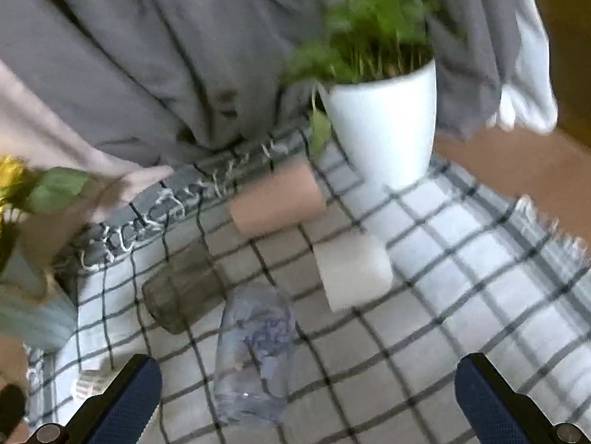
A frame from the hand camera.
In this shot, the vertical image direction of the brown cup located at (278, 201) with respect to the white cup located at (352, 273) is up.
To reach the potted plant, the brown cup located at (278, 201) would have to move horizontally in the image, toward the right.
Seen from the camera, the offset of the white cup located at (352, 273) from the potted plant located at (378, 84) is 3.0 cm to the left, 18.5 cm down and 0.6 cm back.
